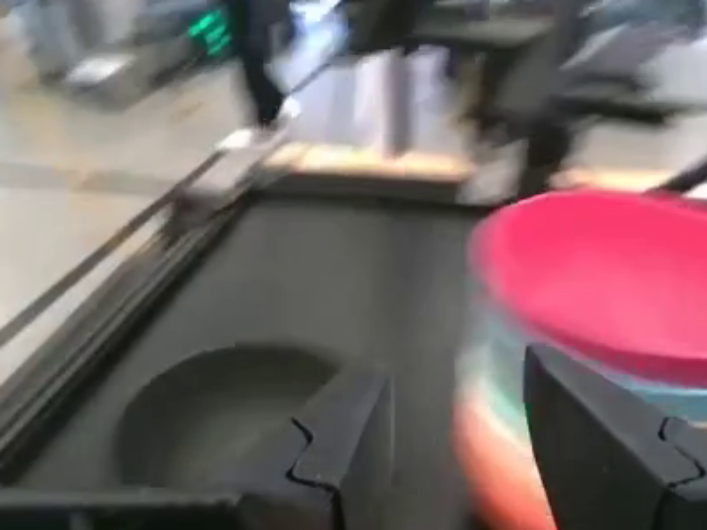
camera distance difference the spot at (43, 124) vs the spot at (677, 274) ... 143.2 inches
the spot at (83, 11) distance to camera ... 167.0 inches
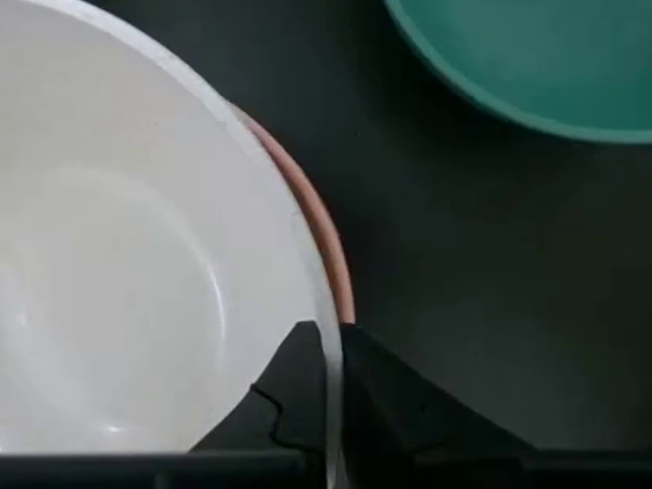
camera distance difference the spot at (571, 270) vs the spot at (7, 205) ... 3.4 inches
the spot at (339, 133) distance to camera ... 8.6 inches
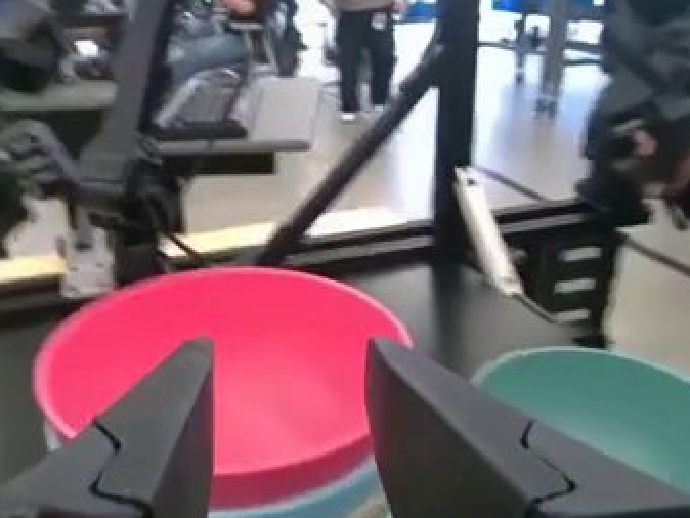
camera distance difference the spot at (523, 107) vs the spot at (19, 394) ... 172.6 inches
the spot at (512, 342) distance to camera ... 24.7 inches
